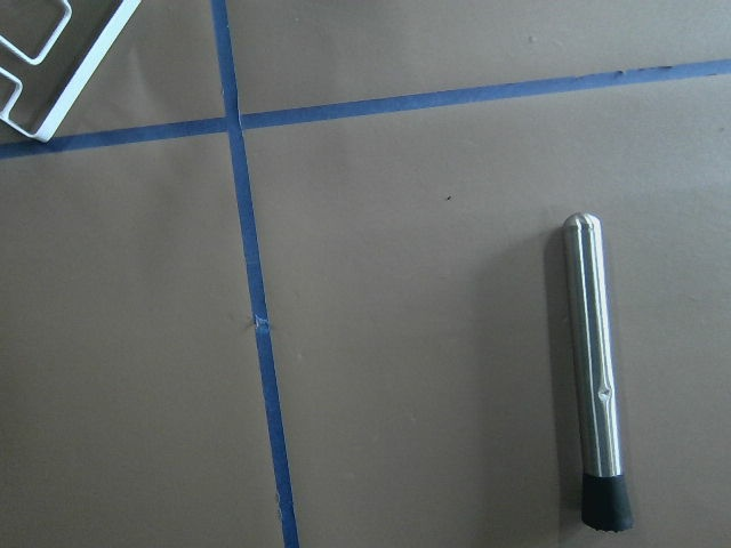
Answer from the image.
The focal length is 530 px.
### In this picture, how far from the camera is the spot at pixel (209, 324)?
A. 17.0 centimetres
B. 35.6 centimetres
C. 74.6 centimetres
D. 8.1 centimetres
B.

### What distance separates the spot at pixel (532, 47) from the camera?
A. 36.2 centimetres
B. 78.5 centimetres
A.

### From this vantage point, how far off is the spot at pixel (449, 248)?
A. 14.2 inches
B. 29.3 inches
A.

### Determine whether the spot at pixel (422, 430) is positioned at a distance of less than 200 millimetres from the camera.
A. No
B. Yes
A.

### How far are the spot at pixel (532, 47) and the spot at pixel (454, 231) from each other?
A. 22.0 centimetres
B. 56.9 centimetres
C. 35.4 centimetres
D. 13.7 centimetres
D.

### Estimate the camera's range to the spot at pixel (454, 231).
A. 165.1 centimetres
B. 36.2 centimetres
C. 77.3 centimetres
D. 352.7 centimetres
B.

